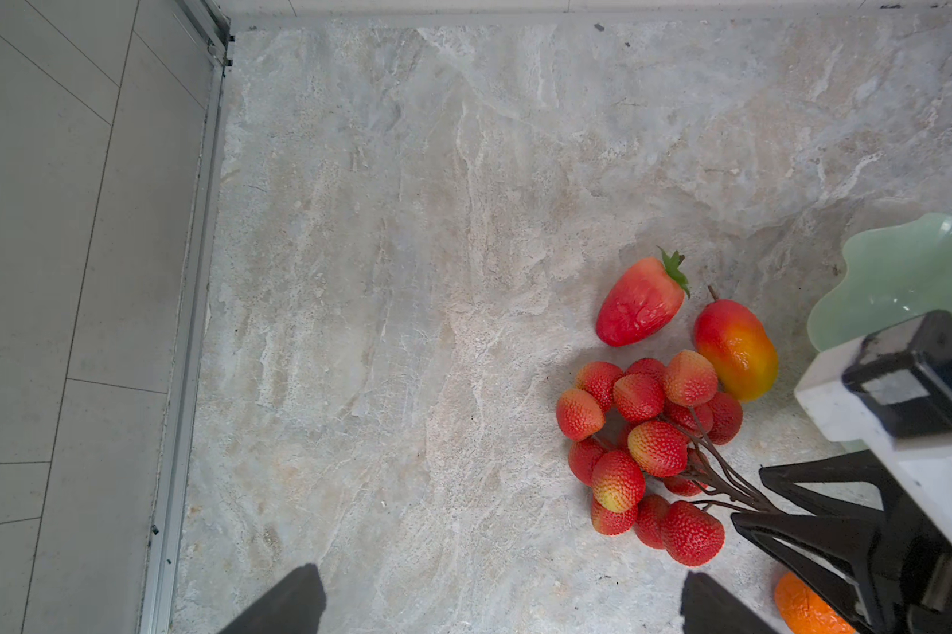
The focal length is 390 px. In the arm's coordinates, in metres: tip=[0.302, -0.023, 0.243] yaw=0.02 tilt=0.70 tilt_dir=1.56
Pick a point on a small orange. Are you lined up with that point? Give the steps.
Small orange: at (812, 619)
Going straight down, the gripper lands at: (504, 480)
Gap right in the image ≈ 0.230 m
Gap up in the image ≈ -0.094 m
Image right, in the arm's axes = (cos(yaw), sin(yaw)) = (cos(0.02), sin(0.02)) = (1.000, 0.020)
Image up, in the arm's axes = (-sin(yaw), cos(yaw)) = (-0.020, 1.000)
Move = gap right · image right + gap up · image up = 0.230 · (1.000, 0.020) + (-0.094) · (-0.020, 1.000) = (0.232, -0.089) m
New position = tip + move = (0.302, -0.023) + (0.232, -0.089) = (0.534, -0.112) m
Length of the move = √(0.232² + (-0.089)²) = 0.248 m
Lined up (within 0.02 m)? 0.248 ≥ 0.02, so no
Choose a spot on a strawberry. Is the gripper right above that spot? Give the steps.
Strawberry: at (643, 302)
Going straight down, the gripper lands at: (504, 480)
Gap right in the image ≈ 0.114 m
Gap up in the image ≈ 0.132 m
Image right, in the arm's axes = (cos(yaw), sin(yaw)) = (cos(0.02), sin(0.02)) = (1.000, 0.020)
Image up, in the arm's axes = (-sin(yaw), cos(yaw)) = (-0.020, 1.000)
Move = gap right · image right + gap up · image up = 0.114 · (1.000, 0.020) + 0.132 · (-0.020, 1.000) = (0.111, 0.134) m
New position = tip + move = (0.302, -0.023) + (0.111, 0.134) = (0.413, 0.111) m
Length of the move = √(0.111² + 0.134²) = 0.174 m
Lined up (within 0.02 m)? 0.174 ≥ 0.02, so no
